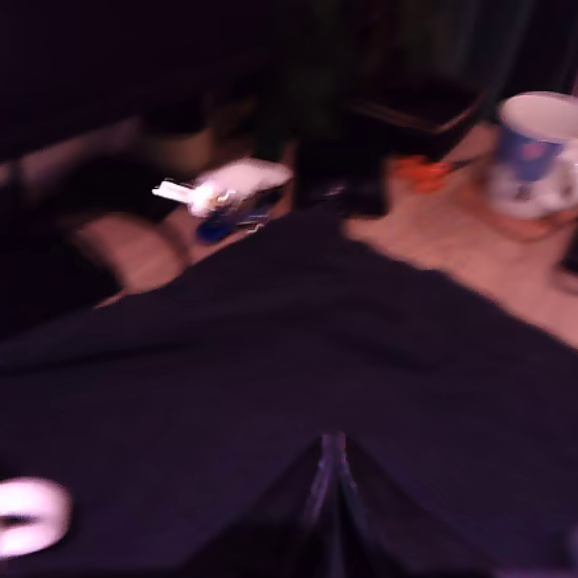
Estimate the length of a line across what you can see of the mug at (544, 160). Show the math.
Physical size ≈ 10.7 cm
Edge pixels: (543, 214), (546, 92)
Size in the image = √((546 - 543)² + (214 - 92)²) = 122 px
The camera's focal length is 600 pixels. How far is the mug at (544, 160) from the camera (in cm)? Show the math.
Distance from the camera = focal length · physical size / size in the image = 600 · 10.7 / 122 = 52.6 cm
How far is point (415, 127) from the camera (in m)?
0.576
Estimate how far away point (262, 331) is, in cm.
39.3
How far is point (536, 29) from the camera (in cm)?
93.2
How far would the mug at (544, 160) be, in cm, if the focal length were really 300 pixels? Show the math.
Distance from the camera = focal length · physical size / size in the image = 300 · 10.7 / 122 = 26.3 cm
